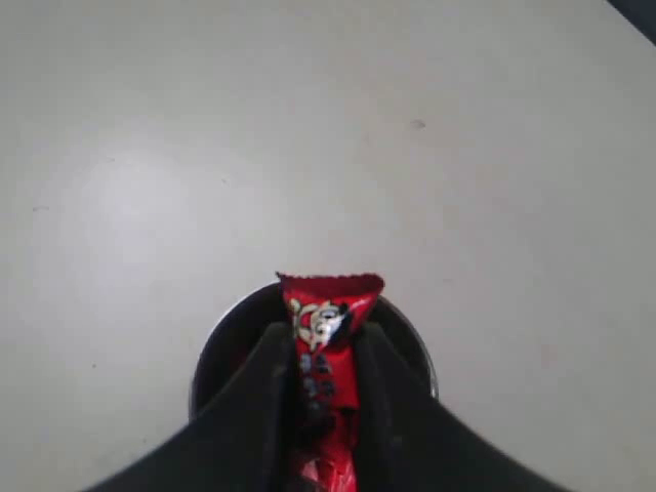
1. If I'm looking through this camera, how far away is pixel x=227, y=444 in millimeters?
69 mm.
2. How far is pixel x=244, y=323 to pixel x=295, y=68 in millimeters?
204 mm.
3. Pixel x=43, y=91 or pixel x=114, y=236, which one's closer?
Pixel x=114, y=236.
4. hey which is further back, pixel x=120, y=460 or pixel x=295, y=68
Pixel x=295, y=68.
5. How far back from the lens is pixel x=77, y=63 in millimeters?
300 mm.
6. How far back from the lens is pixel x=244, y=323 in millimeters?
153 mm.
